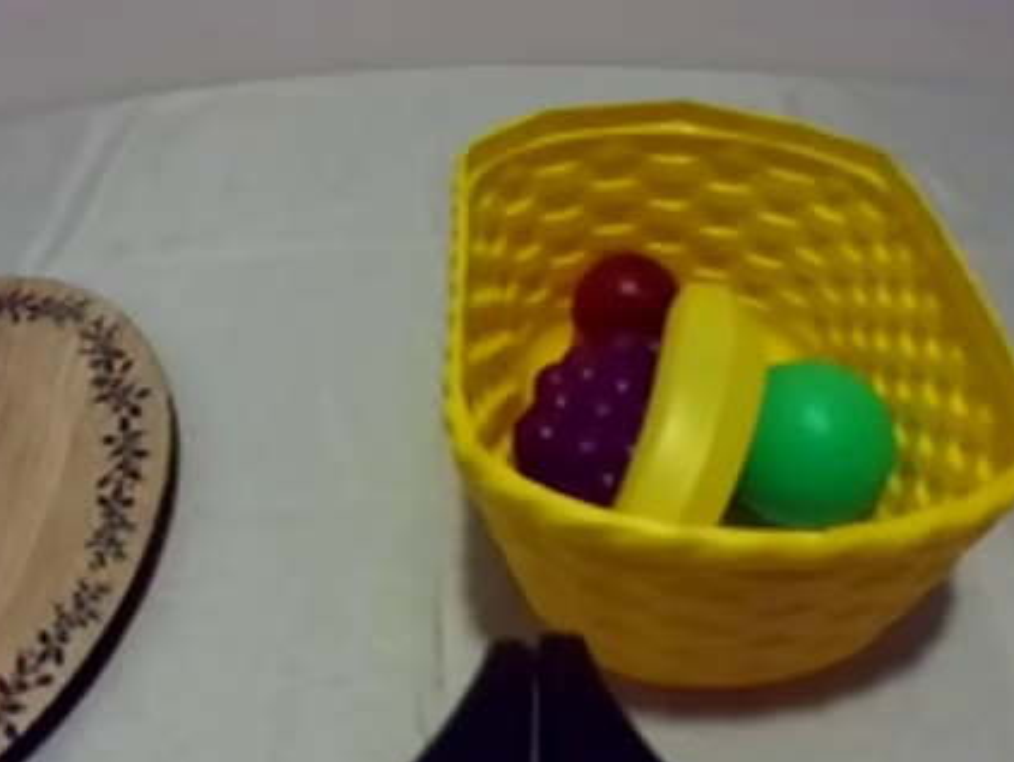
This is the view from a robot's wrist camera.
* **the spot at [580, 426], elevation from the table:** 0.048m
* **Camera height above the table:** 0.284m
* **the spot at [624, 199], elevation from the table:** 0.064m
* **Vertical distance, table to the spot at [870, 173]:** 0.095m
